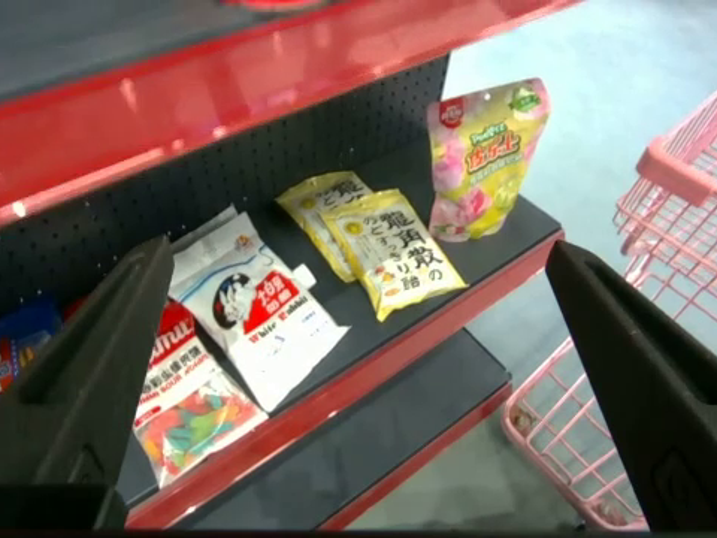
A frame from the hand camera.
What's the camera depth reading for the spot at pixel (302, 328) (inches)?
That's 22.6 inches.
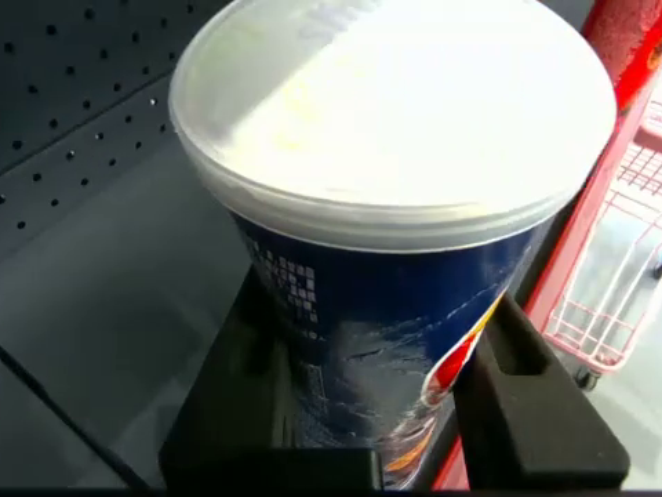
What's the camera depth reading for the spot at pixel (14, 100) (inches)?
That's 10.6 inches.
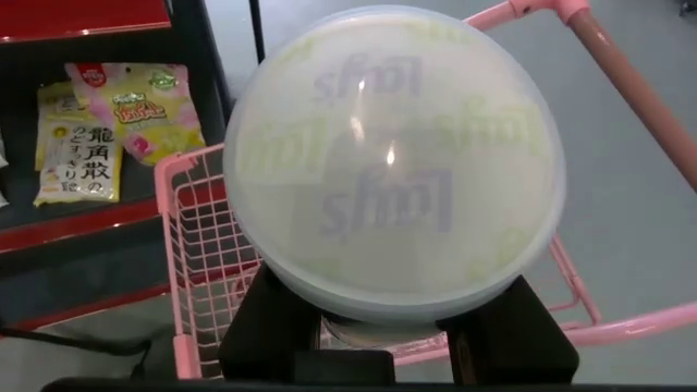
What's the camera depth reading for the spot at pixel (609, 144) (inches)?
That's 60.7 inches.
